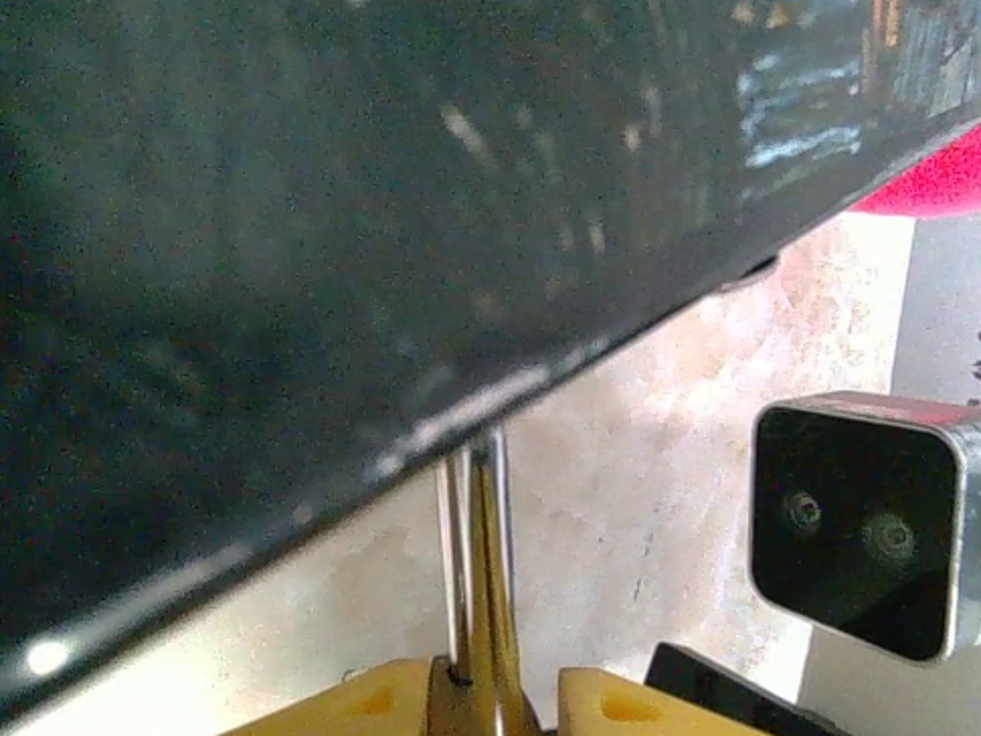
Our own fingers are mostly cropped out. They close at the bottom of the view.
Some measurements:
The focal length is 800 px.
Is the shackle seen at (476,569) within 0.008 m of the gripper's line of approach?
No.
